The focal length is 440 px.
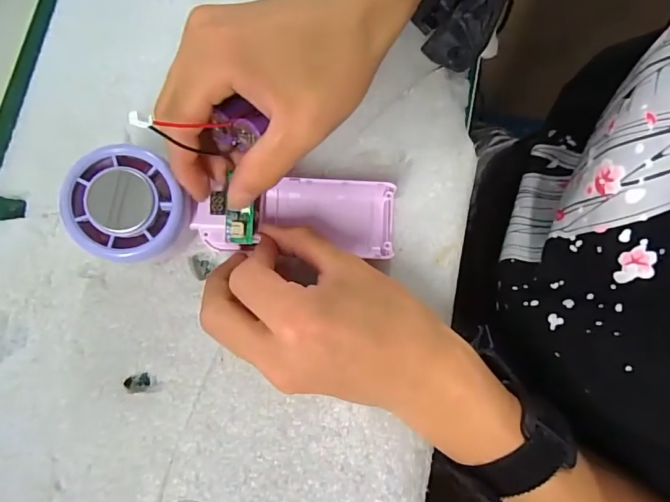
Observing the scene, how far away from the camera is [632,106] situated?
0.21 metres

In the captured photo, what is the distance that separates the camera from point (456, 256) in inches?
10.13

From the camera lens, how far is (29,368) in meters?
0.25

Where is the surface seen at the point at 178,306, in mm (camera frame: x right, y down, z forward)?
(-91, 32, 256)

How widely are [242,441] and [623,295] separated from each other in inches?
8.40

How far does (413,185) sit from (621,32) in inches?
31.88

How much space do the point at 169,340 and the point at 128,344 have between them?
23mm

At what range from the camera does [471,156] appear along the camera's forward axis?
264 mm

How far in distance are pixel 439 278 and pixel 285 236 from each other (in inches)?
3.61

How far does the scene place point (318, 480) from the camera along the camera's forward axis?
237 mm

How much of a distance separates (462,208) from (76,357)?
238 mm

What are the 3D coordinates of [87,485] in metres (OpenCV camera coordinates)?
(-0.132, 0.125, 0.237)

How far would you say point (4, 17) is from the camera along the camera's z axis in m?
0.30

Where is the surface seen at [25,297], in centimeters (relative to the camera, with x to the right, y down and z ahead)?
(-18.0, 2.7, 25.7)

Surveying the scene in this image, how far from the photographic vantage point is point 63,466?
240 millimetres

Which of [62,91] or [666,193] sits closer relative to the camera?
[666,193]

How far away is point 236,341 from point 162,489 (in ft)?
0.35

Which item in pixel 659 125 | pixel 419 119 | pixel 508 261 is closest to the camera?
pixel 659 125

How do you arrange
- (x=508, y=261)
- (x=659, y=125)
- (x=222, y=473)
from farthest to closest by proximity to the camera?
(x=508, y=261), (x=222, y=473), (x=659, y=125)

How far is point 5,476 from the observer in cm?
23.8

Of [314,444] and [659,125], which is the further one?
[314,444]

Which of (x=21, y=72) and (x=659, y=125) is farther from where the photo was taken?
(x=21, y=72)

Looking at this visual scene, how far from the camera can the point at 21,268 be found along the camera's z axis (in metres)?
0.26
